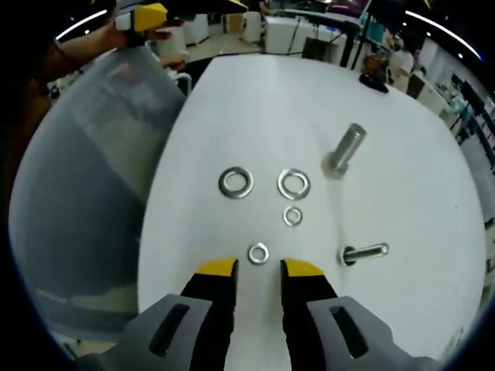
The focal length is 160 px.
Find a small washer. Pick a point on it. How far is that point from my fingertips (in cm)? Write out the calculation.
Where the fingertips would meet: pixel (258, 263), depth ≈ 12.5 cm
Small washer: pixel (258, 252), depth ≈ 13.8 cm
Forward = object depth − fingertip depth = 13.8 − 12.5 = 1.3 cm
Right of the fingertips ≈ 0.1 cm
Down from the fingertips ≈ -0.5 cm
Straight-line distance = √(forward² + right² + down²) = √(1.3² + 0.1² + (-0.5)²) = 1.4 cm
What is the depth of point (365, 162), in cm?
18.3
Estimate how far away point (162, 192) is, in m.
0.16
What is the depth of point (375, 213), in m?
0.15
